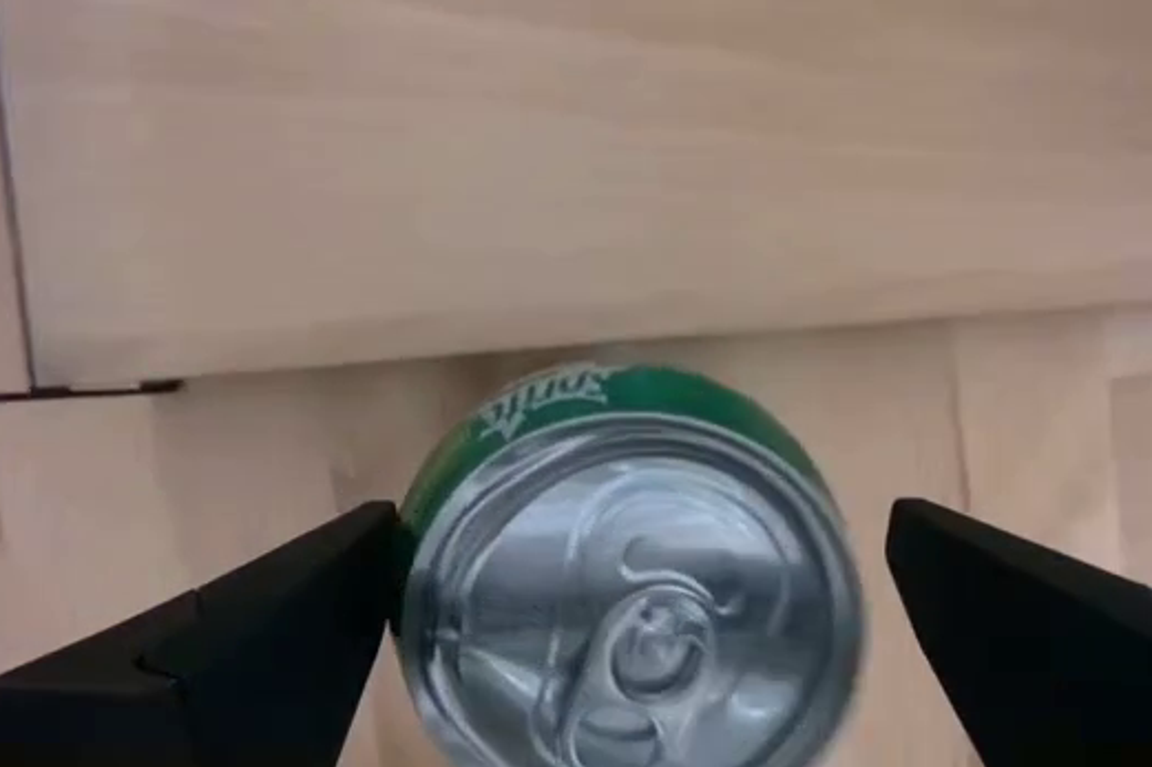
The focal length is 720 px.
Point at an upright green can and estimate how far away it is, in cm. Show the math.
Position in the image: (624, 584)
Edge pixels: (405, 580), (856, 580)
Span in pixels = 856 - 405 = 451 px
Physical span: about 6.1 cm
Depth = focal length * physical span / span in pixels = 720 * 6.1 / 451 = 9.7 cm
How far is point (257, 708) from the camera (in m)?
0.069
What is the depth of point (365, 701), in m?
0.205
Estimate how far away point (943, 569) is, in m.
0.092
